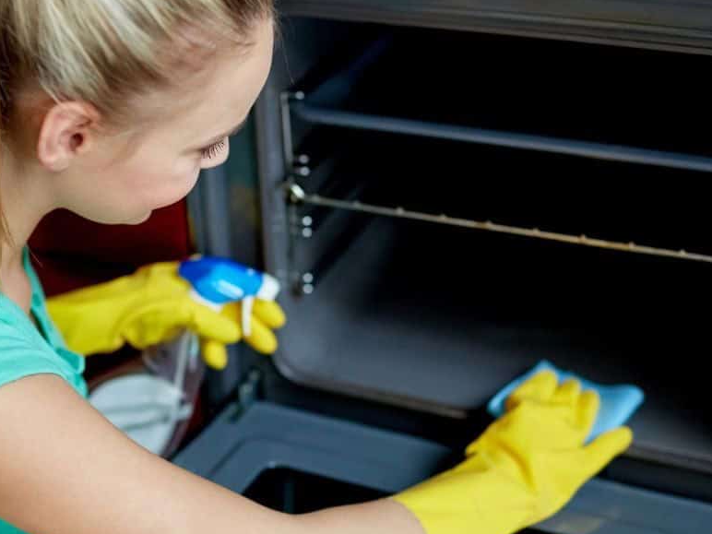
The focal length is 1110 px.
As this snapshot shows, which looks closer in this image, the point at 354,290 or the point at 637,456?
the point at 637,456

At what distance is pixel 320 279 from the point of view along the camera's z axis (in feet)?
4.84

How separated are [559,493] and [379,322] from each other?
1.38 feet

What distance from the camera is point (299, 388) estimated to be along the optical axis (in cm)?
135

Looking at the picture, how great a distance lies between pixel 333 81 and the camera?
1.32 metres

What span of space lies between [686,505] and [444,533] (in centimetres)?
32

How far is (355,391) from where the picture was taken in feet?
4.31

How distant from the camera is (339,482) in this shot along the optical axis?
1.23m

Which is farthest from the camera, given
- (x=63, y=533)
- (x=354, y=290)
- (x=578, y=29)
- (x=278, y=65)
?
(x=354, y=290)

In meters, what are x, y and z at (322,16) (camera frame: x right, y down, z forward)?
(-0.03, -0.25, 1.10)

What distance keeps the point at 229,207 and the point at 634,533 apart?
56cm

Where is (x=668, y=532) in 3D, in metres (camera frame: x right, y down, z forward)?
(0.32, 0.27, 1.15)

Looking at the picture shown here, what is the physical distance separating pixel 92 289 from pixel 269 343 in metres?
0.24

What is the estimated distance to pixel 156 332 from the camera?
4.29 ft

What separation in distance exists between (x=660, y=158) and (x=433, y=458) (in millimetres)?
428

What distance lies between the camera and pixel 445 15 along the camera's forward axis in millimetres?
1047

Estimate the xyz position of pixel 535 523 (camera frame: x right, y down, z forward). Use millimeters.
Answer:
(183, 263, 1145)

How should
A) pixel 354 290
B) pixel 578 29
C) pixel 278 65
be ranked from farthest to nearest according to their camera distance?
pixel 354 290 > pixel 278 65 > pixel 578 29

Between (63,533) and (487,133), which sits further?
(487,133)

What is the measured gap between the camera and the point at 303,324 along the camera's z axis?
4.63ft

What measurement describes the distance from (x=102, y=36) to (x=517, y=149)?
94 cm

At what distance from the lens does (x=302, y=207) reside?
1.34 meters

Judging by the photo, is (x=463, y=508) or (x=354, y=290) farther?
(x=354, y=290)
